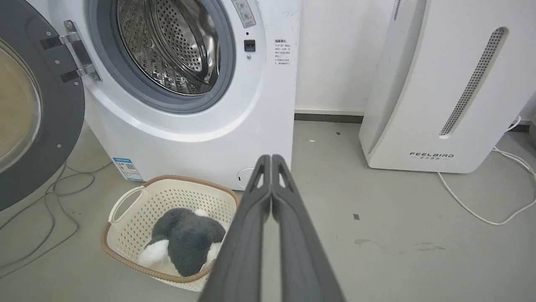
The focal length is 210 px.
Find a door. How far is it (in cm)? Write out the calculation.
Position in the image: (54, 126)
Endpoints: (42, 16), (42, 185)
Size in pixels = 185 - 16 = 169 px
Physical size: about 37.2 cm
Depth = focal length * physical size / size in pixels = 210 * 37.2 / 169 = 46.2 cm
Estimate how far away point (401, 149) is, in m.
0.696
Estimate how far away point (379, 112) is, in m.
0.687
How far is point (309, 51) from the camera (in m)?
0.851
